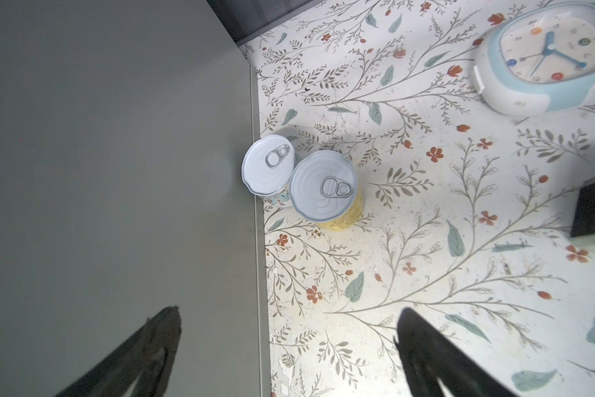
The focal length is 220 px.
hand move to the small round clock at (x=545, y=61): right 9.8 in, up 3.8 in, forward 7.0 in
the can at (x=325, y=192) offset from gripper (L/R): right 1.6 in
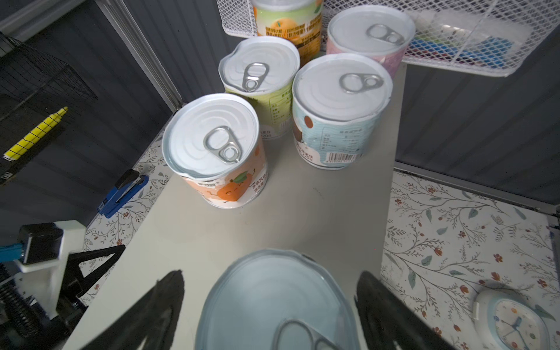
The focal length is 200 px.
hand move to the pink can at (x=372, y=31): right 3.8 in, up 4.5 in, forward 6.0 in
